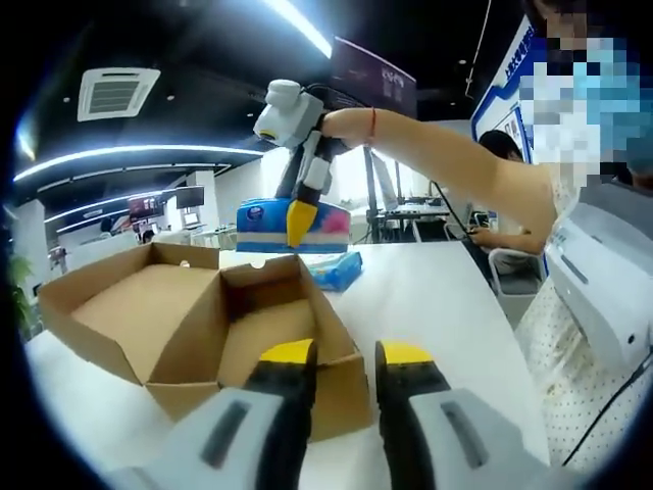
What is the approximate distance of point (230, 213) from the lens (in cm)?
529.3

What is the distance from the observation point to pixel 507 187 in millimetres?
218

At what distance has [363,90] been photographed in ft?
2.29

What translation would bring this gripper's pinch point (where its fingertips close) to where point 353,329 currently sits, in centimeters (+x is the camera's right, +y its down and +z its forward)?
(2.0, 6.7, 17.2)

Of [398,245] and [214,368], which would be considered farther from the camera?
[398,245]

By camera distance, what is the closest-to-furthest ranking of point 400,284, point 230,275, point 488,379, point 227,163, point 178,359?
point 178,359 < point 488,379 < point 230,275 < point 400,284 < point 227,163

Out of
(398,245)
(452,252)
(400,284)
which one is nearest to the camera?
(400,284)

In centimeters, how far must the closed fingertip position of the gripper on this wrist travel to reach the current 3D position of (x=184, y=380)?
15.3

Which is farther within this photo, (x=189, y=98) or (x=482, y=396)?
(x=189, y=98)

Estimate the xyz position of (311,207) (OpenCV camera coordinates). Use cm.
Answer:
(-3.1, -4.2, 21.9)

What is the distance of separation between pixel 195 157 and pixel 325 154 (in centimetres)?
541.1

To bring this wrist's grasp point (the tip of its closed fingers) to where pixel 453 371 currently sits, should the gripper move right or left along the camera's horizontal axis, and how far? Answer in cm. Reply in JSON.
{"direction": "right", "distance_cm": 12.2}

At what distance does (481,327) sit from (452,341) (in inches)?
2.10

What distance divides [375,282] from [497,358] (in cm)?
30.8

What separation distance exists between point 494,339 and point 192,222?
12.698 ft

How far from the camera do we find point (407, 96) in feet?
2.85

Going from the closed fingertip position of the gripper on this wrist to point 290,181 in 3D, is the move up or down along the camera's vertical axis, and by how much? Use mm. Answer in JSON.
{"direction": "up", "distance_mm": 142}

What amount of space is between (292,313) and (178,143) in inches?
180.34

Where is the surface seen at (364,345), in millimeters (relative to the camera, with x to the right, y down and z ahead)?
(30, 125, 256)

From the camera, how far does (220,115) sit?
267.9 cm

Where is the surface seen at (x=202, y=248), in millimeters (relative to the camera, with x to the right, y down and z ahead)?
(-253, 0, 333)

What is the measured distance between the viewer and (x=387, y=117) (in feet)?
0.75

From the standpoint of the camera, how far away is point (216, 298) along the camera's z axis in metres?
0.29

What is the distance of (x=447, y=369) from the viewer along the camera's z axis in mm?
185

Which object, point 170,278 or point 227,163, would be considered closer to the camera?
point 170,278

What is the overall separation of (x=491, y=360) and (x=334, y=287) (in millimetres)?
318

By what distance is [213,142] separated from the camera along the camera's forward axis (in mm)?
3559
